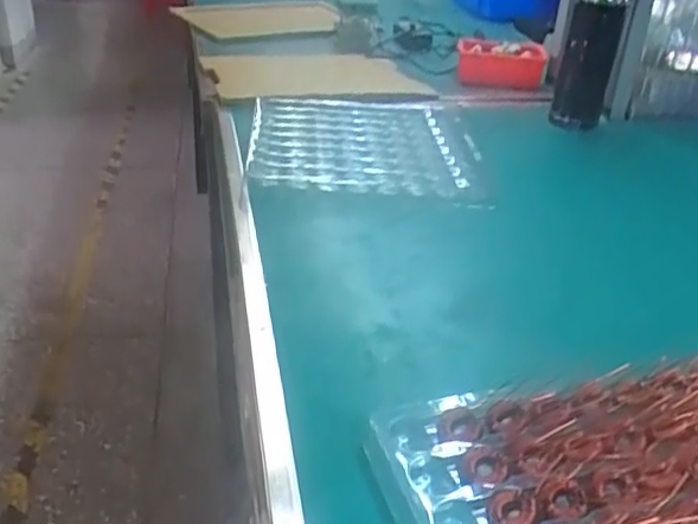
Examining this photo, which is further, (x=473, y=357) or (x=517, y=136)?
(x=517, y=136)

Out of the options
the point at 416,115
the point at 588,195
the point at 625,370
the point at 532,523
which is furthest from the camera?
the point at 416,115

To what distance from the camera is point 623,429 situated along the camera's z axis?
44.9 cm

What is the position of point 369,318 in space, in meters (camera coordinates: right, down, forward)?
(0.016, 0.046, 0.570)

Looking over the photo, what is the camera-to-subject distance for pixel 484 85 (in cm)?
129.2

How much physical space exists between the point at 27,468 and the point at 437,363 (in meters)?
1.040

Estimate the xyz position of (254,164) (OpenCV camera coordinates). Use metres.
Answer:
(-0.111, -0.115, 0.819)

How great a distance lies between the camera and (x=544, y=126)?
1.106 metres

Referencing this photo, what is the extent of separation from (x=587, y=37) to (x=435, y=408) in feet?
2.595

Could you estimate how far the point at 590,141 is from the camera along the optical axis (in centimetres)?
110.8

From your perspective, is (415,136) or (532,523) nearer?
(532,523)

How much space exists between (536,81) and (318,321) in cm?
93.0

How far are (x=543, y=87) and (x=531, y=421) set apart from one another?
92.1cm

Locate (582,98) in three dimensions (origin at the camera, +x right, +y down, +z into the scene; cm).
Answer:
(36.3, -25.4, 108.9)

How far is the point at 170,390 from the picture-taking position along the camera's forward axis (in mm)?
1575

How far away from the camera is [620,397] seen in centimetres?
47.6

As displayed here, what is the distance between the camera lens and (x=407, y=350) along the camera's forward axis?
0.544 m

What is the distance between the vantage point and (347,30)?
1.677m

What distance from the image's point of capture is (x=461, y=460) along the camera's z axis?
1.394 feet

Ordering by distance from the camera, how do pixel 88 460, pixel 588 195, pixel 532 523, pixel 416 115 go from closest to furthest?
pixel 532 523, pixel 588 195, pixel 416 115, pixel 88 460

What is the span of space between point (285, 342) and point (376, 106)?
58.7cm

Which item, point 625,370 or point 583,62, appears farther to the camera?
point 583,62

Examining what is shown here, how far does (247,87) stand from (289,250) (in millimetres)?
819
